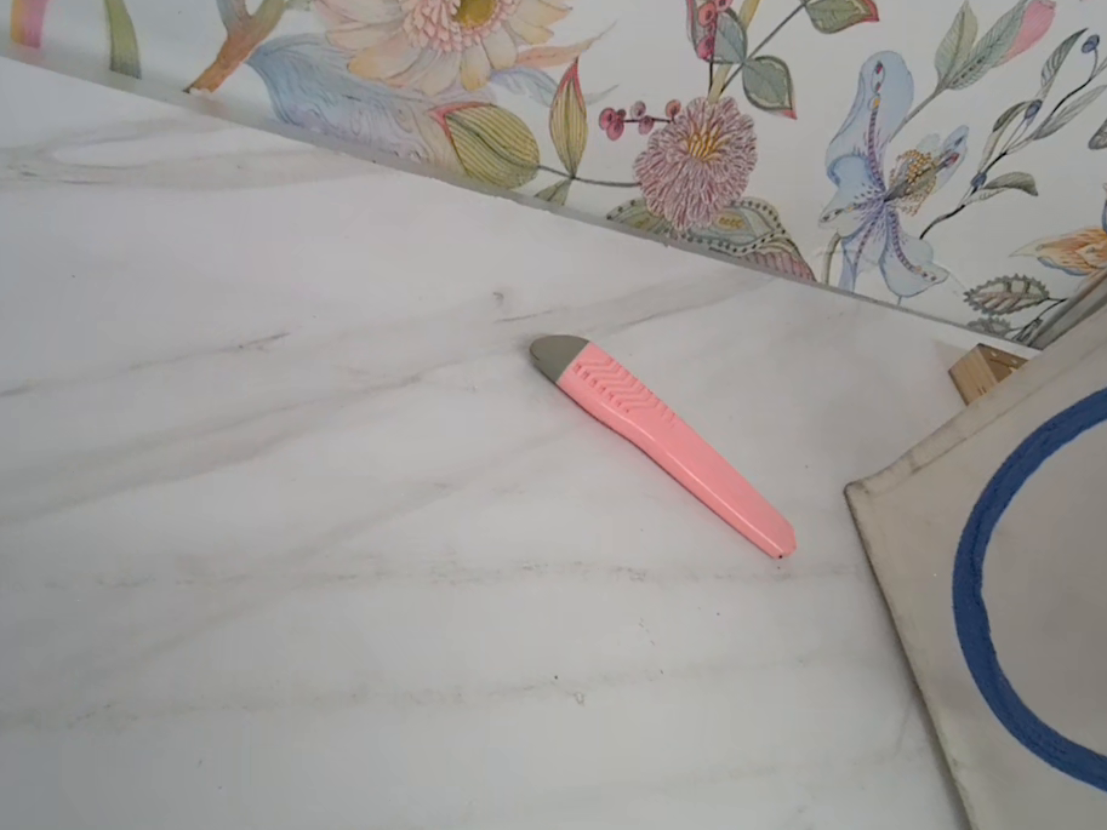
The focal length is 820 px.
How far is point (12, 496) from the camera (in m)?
0.243
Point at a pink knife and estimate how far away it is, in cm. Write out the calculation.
Location: (589, 375)
Endpoints: (543, 337), (794, 548)
Span in the image = √((794 - 543)² + (548 - 337)²) = 328 px
Real span ≈ 15.6 cm
Depth = focal length · real span / span in the image = 820 · 15.6 / 328 = 39.0 cm
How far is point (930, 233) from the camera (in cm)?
65.8
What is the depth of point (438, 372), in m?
0.358
